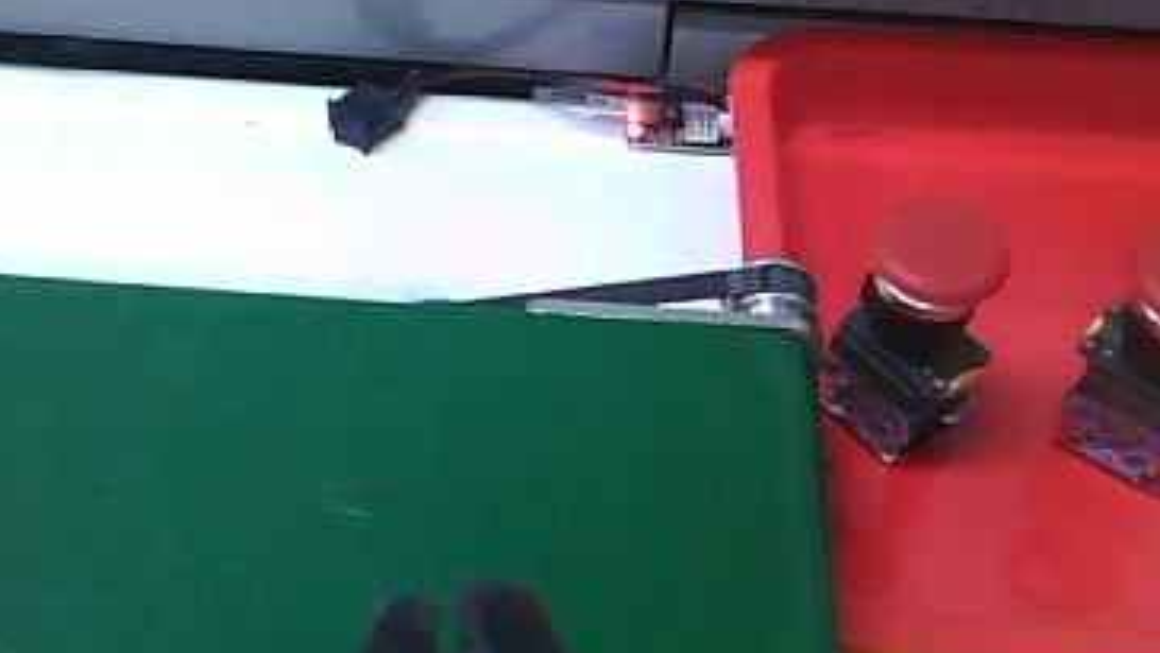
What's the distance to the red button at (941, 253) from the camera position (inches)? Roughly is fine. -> around 17 in
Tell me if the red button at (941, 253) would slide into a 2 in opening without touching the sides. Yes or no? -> yes
